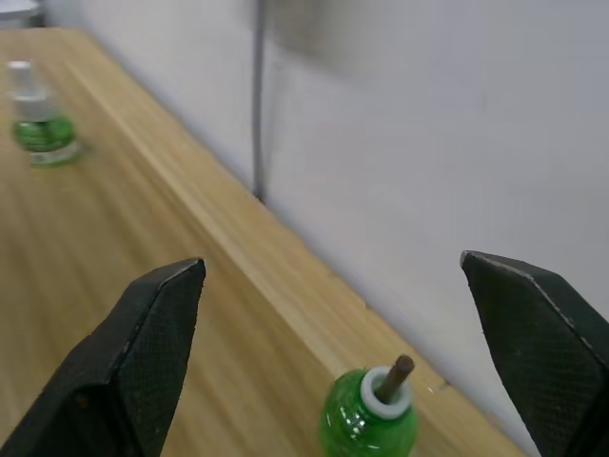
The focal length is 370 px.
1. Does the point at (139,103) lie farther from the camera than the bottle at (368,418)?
yes
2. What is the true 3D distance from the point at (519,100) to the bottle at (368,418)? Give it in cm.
about 15 cm
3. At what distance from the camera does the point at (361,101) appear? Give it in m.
about 0.22 m
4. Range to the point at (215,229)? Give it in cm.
about 29 cm
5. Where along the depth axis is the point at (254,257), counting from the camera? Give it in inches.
about 11 in
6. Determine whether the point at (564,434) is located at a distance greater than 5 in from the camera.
no
